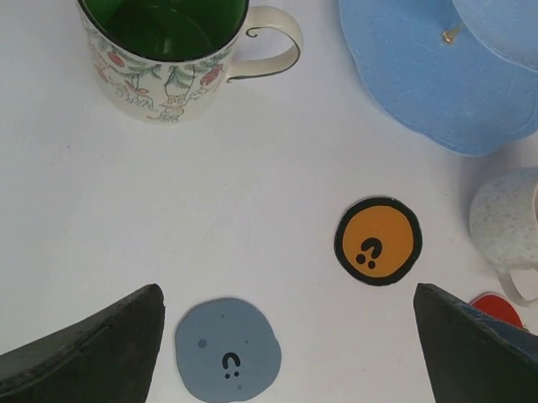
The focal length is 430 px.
In the left-right direction, the red apple-shaped coaster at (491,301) is displaced from the claw by 20.4 centimeters to the right.
Moving straight along its axis, the tool tip reaches the level of the red apple-shaped coaster after 15.1 centimeters.
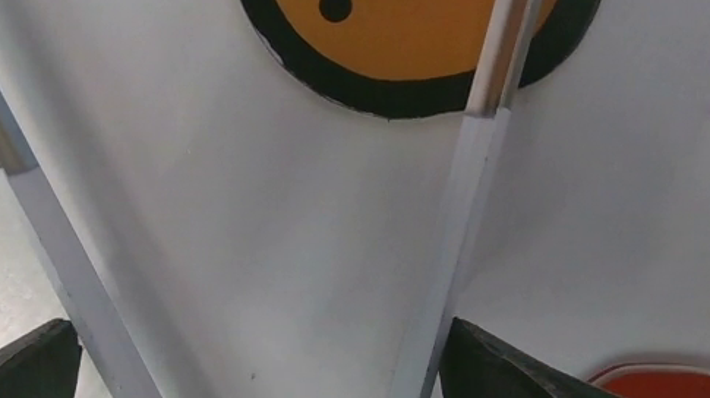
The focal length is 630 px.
In the left-right direction, the red coaster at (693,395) is displaced from the claw by 11.1 centimeters to the right.
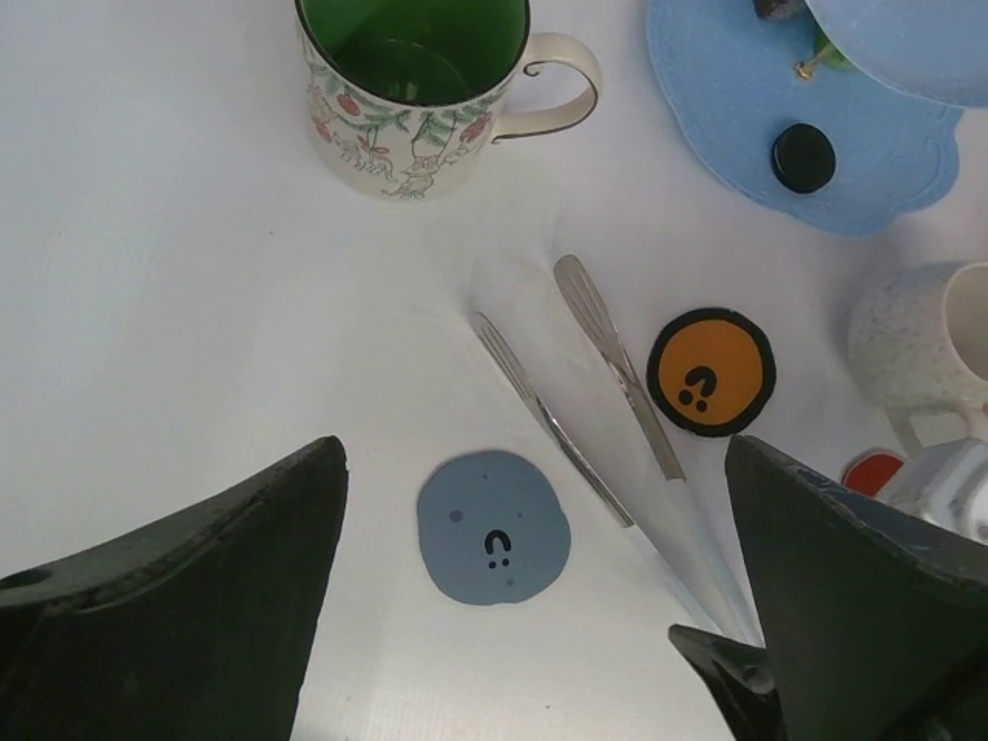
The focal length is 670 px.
In the left-right direction, the blue-grey coaster at (493,521) is displaced from the claw by 2.6 centimeters to the left.
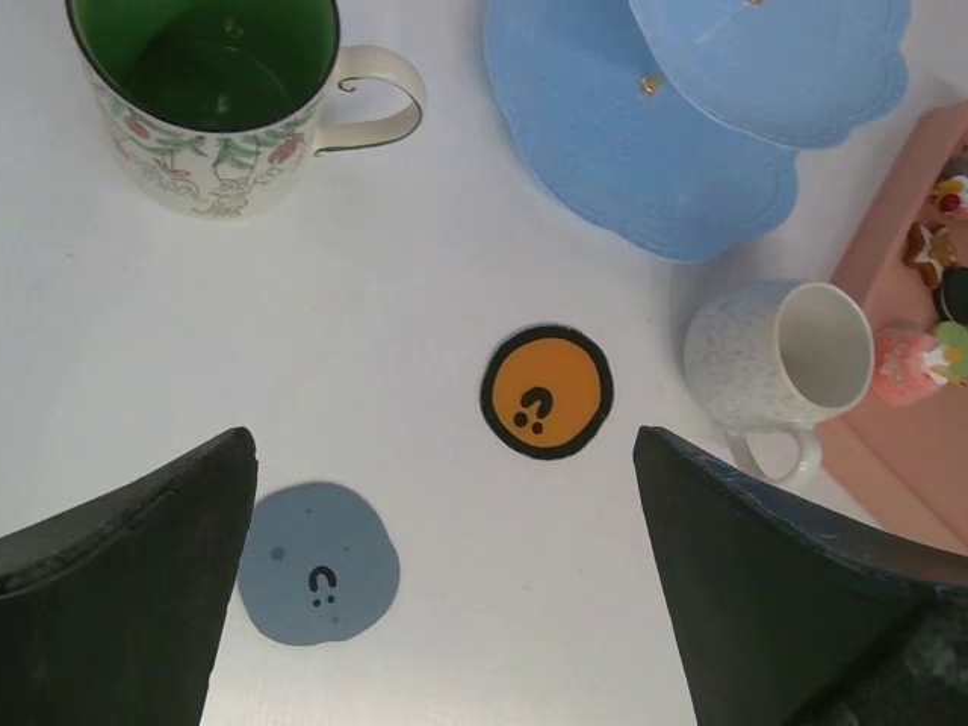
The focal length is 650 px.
In the left-right direction, the cream mug at (776,354) is displaced from the claw by 18.2 centimeters to the right.
